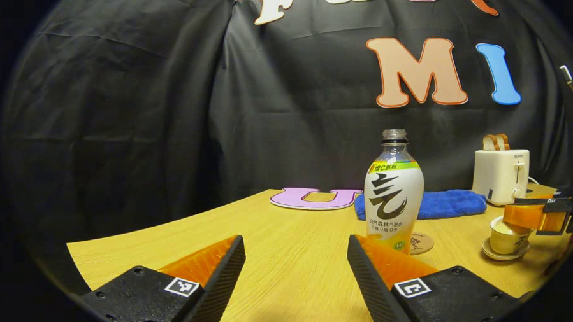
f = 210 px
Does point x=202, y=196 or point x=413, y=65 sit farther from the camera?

point x=202, y=196

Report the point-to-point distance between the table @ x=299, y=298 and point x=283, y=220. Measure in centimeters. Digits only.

30.6

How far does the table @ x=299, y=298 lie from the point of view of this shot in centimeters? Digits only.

19.2

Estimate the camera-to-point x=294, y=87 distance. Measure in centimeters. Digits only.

85.7

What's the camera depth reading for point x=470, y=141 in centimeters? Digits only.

54.4

